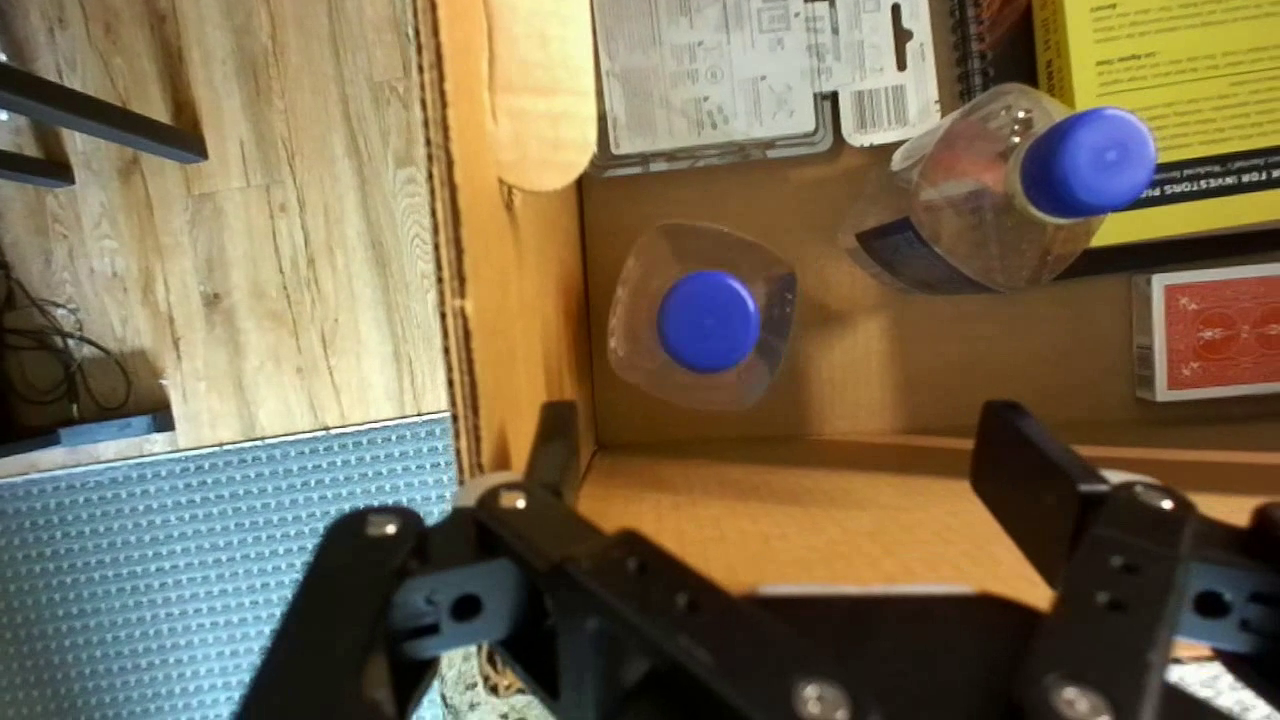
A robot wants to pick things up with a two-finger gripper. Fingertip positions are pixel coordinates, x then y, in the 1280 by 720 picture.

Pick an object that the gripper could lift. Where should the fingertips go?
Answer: [[695, 196], [702, 422]]

